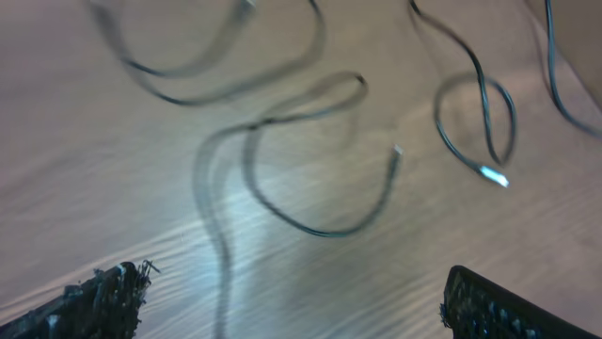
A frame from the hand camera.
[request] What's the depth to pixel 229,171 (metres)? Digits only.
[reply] 0.331
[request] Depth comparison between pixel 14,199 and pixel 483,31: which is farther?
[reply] pixel 483,31
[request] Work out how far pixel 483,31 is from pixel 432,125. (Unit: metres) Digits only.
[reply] 0.151
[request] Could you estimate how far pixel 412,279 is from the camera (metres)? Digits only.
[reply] 0.322
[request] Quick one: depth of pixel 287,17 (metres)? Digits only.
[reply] 0.372
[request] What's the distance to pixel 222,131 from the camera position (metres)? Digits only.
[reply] 0.339
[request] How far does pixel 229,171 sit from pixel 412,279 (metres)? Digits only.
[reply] 0.226
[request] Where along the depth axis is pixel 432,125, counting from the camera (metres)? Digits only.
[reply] 0.356
